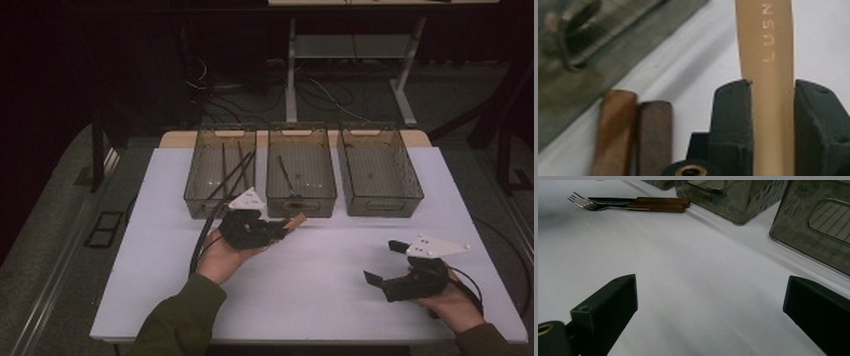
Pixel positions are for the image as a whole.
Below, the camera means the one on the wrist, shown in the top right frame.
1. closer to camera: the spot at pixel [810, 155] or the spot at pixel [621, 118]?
The spot at pixel [810, 155]
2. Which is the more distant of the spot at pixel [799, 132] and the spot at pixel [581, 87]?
The spot at pixel [581, 87]
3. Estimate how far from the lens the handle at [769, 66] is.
~9.0 centimetres
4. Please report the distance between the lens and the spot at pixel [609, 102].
~17.8 centimetres
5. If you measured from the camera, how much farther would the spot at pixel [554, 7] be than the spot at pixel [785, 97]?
~4.4 centimetres
